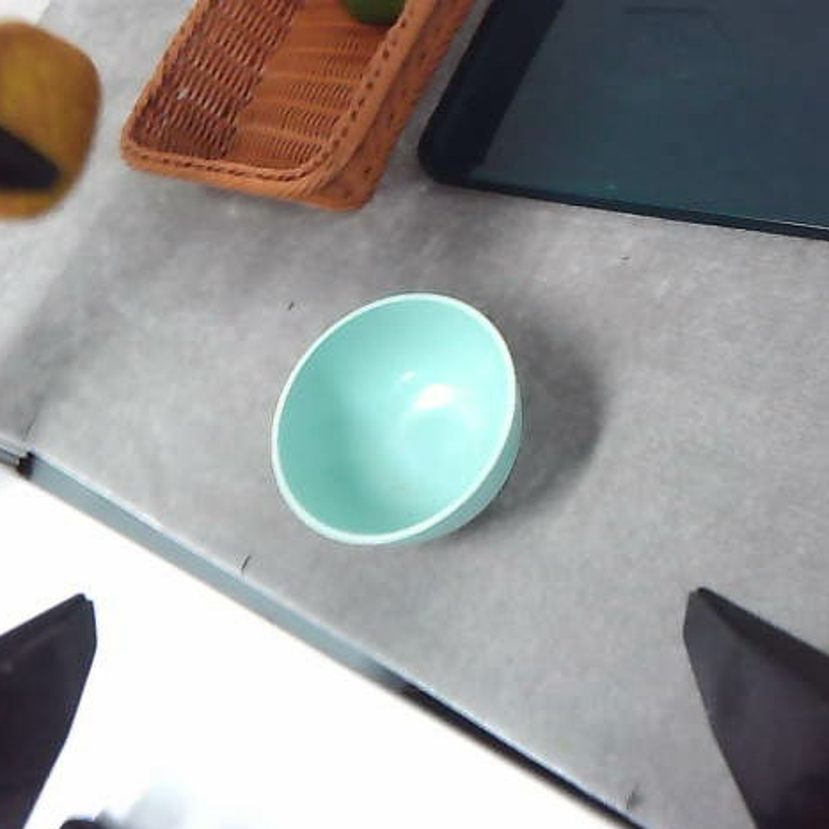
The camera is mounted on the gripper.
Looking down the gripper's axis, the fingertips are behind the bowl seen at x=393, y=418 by 278 mm.
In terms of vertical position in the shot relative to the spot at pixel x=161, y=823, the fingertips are further up.
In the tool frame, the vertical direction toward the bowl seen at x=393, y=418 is down.
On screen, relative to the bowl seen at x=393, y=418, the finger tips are lower.
